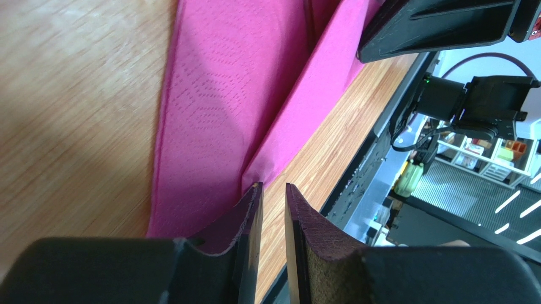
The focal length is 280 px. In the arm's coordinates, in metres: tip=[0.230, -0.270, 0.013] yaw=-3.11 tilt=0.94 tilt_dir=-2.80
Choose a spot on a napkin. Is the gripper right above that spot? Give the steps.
Napkin: pixel (216, 95)
Spot straight below the gripper: (262, 183)
Error right in the image ≈ -0.027 m
Error up in the image ≈ 0.062 m
Image right, in the arm's axes = (cos(yaw), sin(yaw)) = (cos(-3.11), sin(-3.11)) = (-1.000, -0.032)
Image up, in the arm's axes = (-sin(yaw), cos(yaw)) = (0.032, -1.000)
Move = error right × image right + error up × image up = -0.027 × (-1.000, -0.032) + 0.062 × (0.032, -1.000) = (0.029, -0.061) m
Goal = tip + move = (0.230, -0.270) + (0.029, -0.061) = (0.259, -0.331) m
Length of the move = √(0.029² + (-0.061)²) = 0.068 m
Lined up (within 0.02 m)? 0.068 ≥ 0.02, so no
